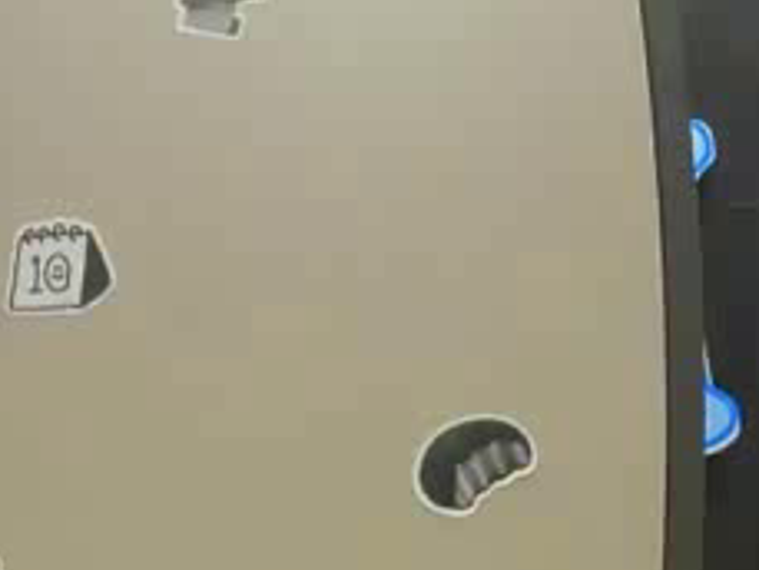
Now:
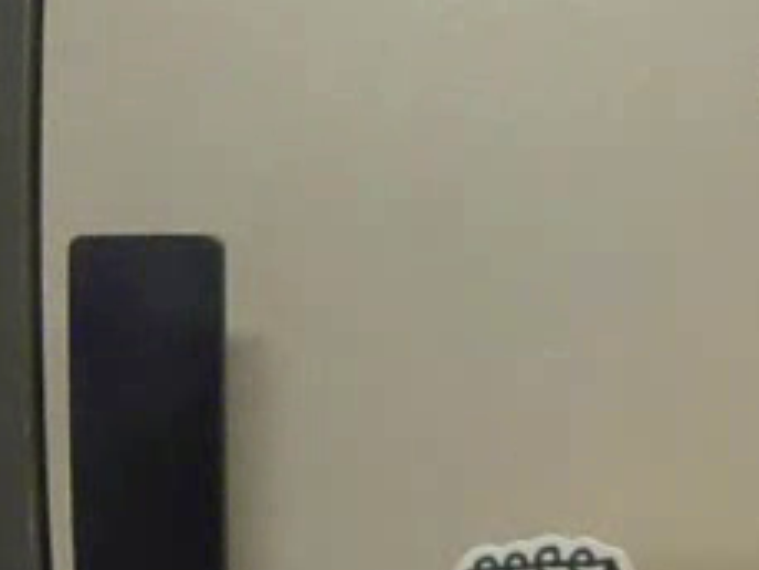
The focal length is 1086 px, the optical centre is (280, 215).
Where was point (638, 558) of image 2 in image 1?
[96, 225]
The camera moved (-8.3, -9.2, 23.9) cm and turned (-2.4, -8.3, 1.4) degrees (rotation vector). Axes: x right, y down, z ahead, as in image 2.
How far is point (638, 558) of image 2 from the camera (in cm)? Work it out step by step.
Same point in image 1: (96, 225)
Lens distortion: too large to triangulate
Depth by eye ≈ 20.0 cm
